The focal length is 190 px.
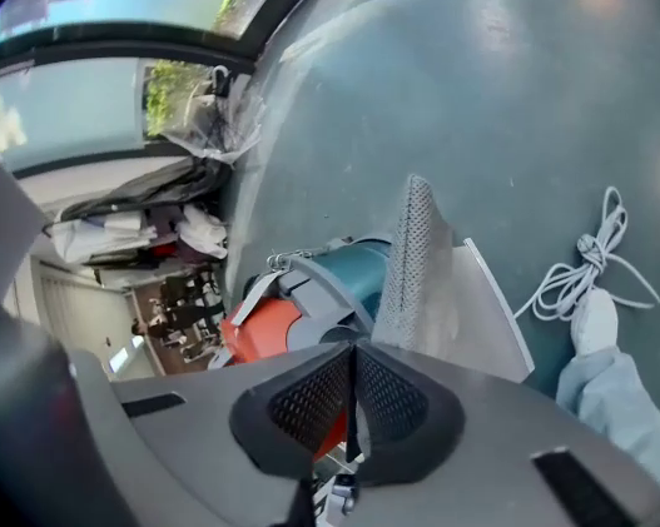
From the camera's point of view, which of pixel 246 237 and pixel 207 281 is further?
pixel 207 281

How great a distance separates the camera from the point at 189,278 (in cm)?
321.8

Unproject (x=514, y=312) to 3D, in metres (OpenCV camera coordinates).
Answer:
(0.396, 0.117, 0.299)

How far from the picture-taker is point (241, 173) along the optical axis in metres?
1.06

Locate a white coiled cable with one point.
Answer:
[592,254]

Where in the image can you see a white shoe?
(595,327)

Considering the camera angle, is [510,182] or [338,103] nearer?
[510,182]

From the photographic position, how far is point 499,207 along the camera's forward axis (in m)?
0.28

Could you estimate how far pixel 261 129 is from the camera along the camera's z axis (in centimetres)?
80.0

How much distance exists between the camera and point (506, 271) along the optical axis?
0.981 ft

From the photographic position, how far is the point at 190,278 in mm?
3241

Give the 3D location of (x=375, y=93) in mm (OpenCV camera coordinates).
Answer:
(108, -456, 385)

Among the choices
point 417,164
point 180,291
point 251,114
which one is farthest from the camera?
point 180,291

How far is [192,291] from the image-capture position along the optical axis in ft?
10.56

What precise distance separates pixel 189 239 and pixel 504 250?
6.165 feet

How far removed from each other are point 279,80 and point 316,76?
0.889 ft

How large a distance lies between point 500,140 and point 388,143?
260mm

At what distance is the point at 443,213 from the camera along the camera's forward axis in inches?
14.44

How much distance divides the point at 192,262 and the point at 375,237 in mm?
1699
